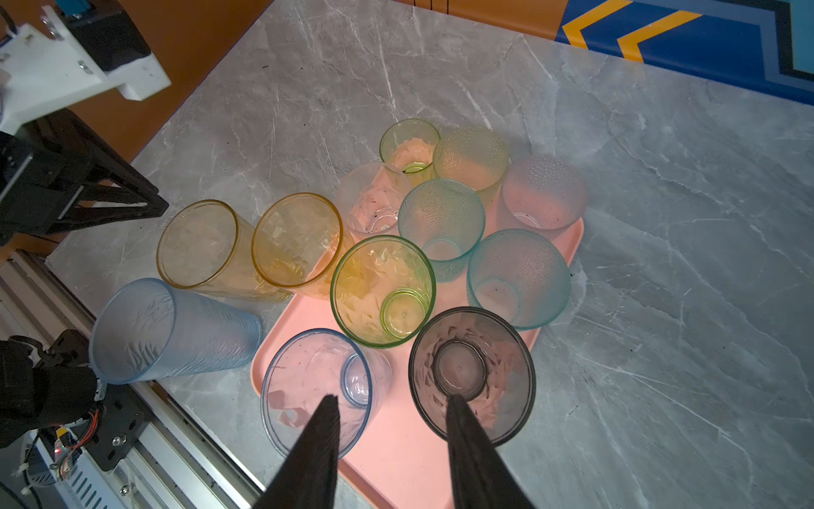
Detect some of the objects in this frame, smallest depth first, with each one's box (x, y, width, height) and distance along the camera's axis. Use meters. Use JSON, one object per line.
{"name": "clear blue cup", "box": [467, 229, 104, 101], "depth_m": 0.233}
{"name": "clear blue cup", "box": [399, 179, 86, 103], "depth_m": 0.259}
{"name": "clear blue cup", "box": [89, 278, 173, 106], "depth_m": 0.289}
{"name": "pink tray", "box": [251, 219, 333, 290], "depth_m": 0.301}

